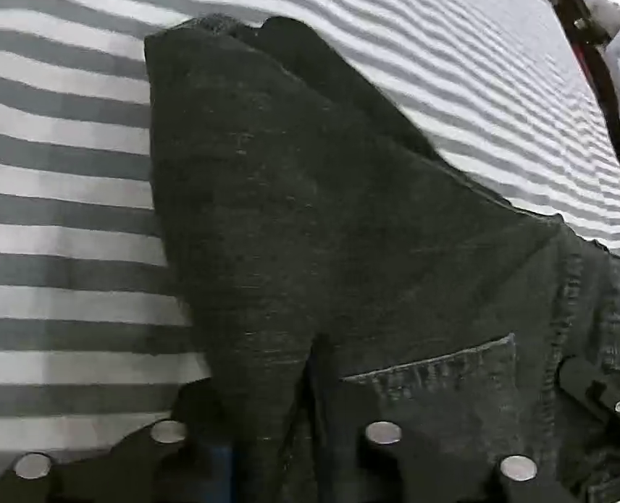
Is pixel 15,310 further back in the scene than pixel 336,470?
yes
Let me check the distance from pixel 209,90 to pixel 151,270.
~6.0 cm
Compared with pixel 227,237, is pixel 153,22 closer to the camera?
no
Pixel 599,62 and pixel 209,90: which one is nearer to the camera?
pixel 209,90
